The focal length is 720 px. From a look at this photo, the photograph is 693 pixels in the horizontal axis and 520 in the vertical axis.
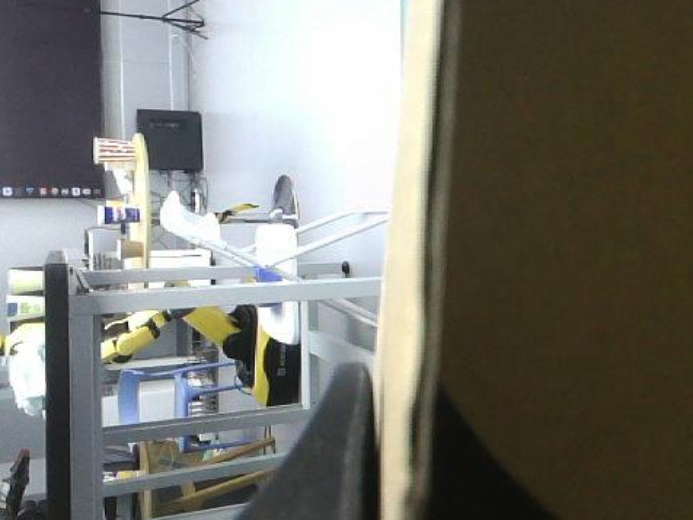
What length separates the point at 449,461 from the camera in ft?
0.28

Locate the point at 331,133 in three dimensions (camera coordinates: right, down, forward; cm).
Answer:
(-7.2, -59.6, 335.9)

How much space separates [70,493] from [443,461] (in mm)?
1786

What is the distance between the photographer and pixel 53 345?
5.270 ft

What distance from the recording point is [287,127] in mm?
3945

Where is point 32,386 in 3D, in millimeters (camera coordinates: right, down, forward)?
(-938, 378, 2240)

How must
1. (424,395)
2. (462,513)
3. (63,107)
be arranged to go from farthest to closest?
1. (63,107)
2. (424,395)
3. (462,513)

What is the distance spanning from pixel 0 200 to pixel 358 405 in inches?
247.78

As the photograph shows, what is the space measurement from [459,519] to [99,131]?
625.9cm

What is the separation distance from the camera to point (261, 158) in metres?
4.39

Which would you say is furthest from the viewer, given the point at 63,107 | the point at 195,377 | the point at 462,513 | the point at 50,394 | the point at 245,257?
the point at 63,107

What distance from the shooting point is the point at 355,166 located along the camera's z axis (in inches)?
123.18

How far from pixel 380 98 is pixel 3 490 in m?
1.92

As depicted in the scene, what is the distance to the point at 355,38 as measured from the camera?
306.7 cm

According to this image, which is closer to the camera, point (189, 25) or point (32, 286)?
point (32, 286)

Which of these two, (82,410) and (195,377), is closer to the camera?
(82,410)

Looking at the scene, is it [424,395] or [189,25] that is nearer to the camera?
[424,395]

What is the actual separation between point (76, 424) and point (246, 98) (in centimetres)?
328.5

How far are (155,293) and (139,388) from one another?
3275 millimetres

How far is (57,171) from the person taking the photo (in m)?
5.82

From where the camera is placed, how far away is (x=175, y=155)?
229.55 inches

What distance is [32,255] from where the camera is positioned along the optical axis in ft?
19.09

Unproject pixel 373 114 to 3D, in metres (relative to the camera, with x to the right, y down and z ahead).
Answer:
(0.111, -0.601, 2.937)
